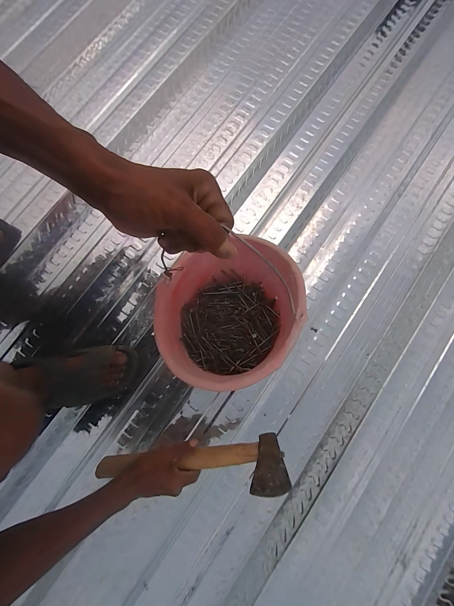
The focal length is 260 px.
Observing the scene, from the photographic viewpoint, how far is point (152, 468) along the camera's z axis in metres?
0.43

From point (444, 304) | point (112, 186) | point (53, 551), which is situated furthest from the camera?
point (444, 304)

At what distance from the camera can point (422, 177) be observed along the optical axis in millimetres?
695

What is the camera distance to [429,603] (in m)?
0.53

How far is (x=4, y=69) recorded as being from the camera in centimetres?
22.6

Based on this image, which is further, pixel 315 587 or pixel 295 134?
pixel 295 134

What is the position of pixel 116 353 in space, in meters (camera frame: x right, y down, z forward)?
(-0.239, 0.110, 0.563)

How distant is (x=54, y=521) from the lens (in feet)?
1.19

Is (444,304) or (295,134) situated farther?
(295,134)

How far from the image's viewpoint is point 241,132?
26.16 inches

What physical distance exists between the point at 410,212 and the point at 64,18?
3.751 ft

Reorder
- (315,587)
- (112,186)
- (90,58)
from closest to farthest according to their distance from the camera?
(112,186)
(315,587)
(90,58)

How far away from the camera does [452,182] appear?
2.311 ft

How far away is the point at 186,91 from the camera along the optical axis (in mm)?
748

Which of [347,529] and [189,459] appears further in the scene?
[347,529]

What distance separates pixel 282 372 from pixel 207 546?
1.307 feet

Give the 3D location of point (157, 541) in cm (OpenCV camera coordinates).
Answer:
(-14.1, 48.3, 52.8)

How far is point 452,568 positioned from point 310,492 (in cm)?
33.1

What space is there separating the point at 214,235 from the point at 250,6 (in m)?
1.03

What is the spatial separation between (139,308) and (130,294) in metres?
0.04

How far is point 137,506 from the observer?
1.712 feet

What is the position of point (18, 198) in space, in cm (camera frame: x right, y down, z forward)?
(-52.1, -26.2, 65.1)

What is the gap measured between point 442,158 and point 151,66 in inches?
32.88
